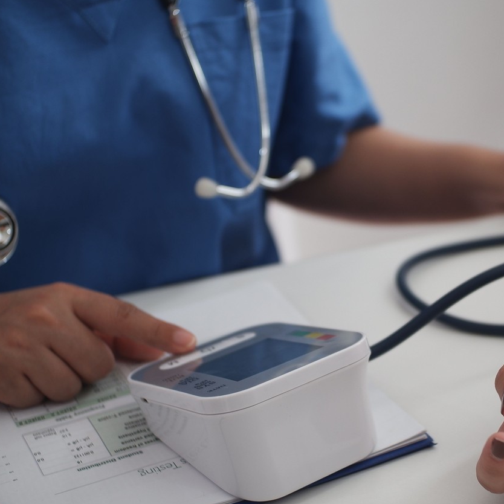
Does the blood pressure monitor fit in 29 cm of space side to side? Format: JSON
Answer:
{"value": true}
